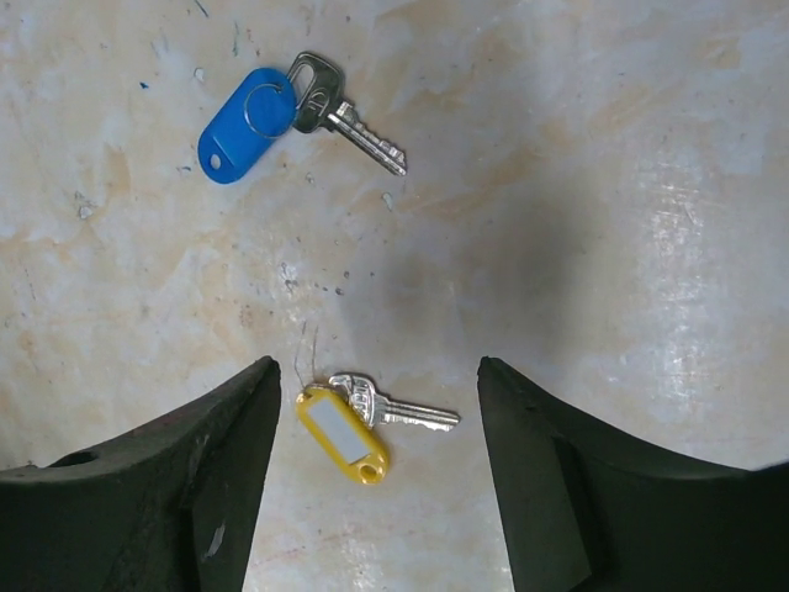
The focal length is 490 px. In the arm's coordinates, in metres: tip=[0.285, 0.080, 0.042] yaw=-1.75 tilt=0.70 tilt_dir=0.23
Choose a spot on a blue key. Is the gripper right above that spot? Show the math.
Blue key: pixel (259, 114)
Spot straight below the gripper: (410, 335)
Error right in the picture ≈ -0.053 m
Error up in the picture ≈ 0.078 m
Picture right, in the arm's axes = (cos(yaw), sin(yaw)) = (cos(-1.75), sin(-1.75)) = (-0.178, -0.984)
Picture up, in the arm's axes = (-sin(yaw), cos(yaw)) = (0.984, -0.178)
Move = error right × picture right + error up × picture up = -0.053 × (-0.178, -0.984) + 0.078 × (0.984, -0.178) = (0.086, 0.038) m
New position = tip + move = (0.285, 0.080) + (0.086, 0.038) = (0.371, 0.118) m
Distance to move = √(0.086² + 0.038²) = 0.094 m
Lined up (within 0.02 m)? 0.094 ≥ 0.02, so no
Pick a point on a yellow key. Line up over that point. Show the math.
Yellow key: pixel (354, 449)
Spot straight below the gripper: (410, 335)
Error right in the picture ≈ -0.023 m
Error up in the picture ≈ -0.051 m
Picture right, in the arm's axes = (cos(yaw), sin(yaw)) = (cos(-1.75), sin(-1.75)) = (-0.178, -0.984)
Picture up, in the arm's axes = (-sin(yaw), cos(yaw)) = (0.984, -0.178)
Move = error right × picture right + error up × picture up = -0.023 × (-0.178, -0.984) + (-0.051) × (0.984, -0.178) = (-0.046, 0.032) m
New position = tip + move = (0.285, 0.080) + (-0.046, 0.032) = (0.239, 0.112) m
Distance to move = √((-0.046)² + 0.032²) = 0.056 m
Lined up before moving (within 0.02 m)? 0.056 ≥ 0.02, so no
